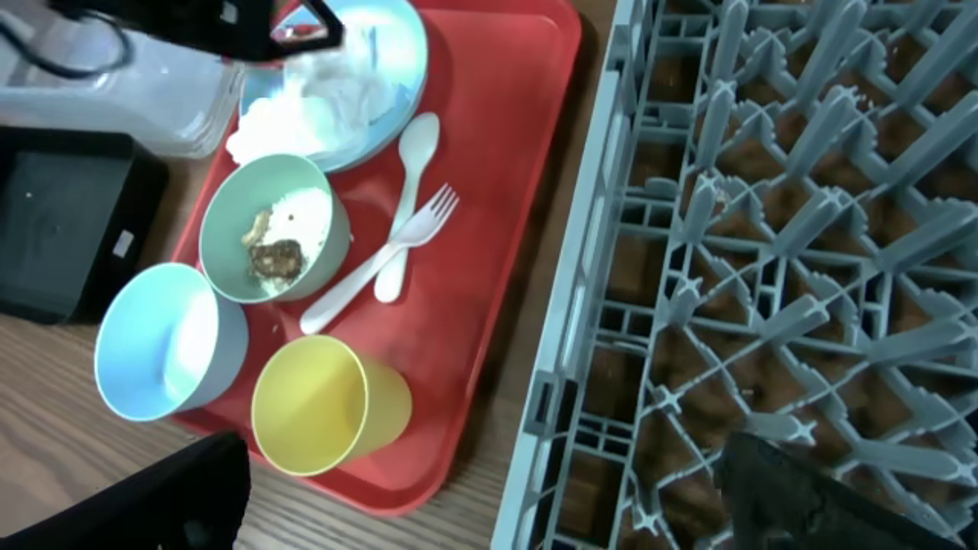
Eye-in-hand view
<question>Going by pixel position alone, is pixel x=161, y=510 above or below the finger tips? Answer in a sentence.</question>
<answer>In the image, pixel x=161, y=510 is below the finger tips.</answer>
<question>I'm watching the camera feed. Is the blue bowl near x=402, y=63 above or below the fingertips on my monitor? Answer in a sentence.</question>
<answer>In the frame, the blue bowl near x=402, y=63 is above the fingertips.</answer>
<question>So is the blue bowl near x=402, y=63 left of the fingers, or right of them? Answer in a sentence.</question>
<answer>The lateral correction needed for the blue bowl near x=402, y=63 is to the left.</answer>
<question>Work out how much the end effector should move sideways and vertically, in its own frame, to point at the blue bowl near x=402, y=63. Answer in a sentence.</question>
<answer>The alignment correction needed for the blue bowl near x=402, y=63 in the gripper's own frame is 7 centimetres to the left and 6 centimetres up.</answer>
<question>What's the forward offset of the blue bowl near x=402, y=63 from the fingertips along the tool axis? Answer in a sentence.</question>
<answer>In the gripper's forward direction, the gap from the tips to the blue bowl near x=402, y=63 measures 38 centimetres.</answer>
